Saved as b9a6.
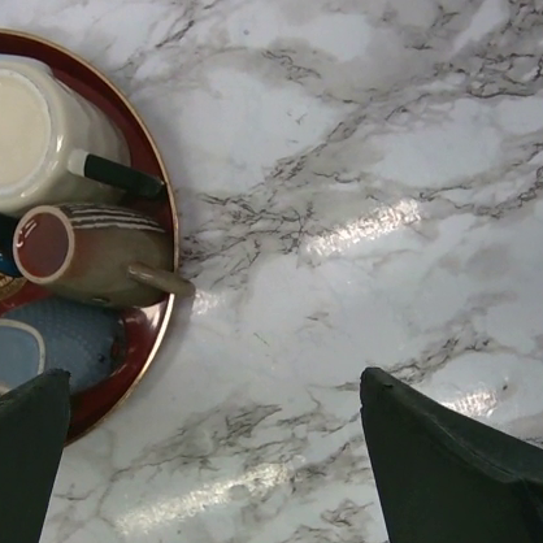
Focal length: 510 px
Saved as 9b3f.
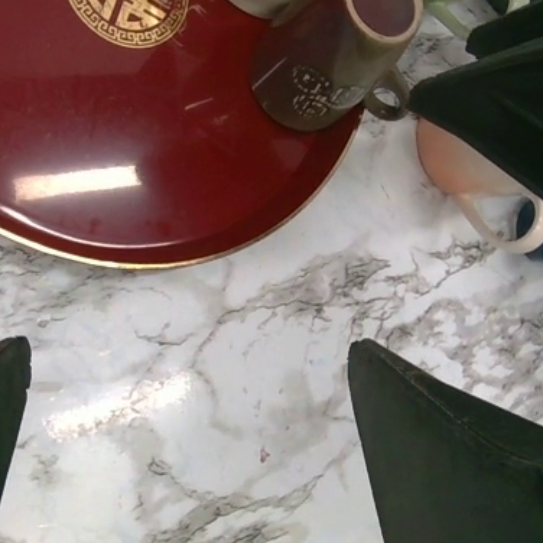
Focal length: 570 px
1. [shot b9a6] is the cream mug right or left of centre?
left
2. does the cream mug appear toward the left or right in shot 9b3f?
right
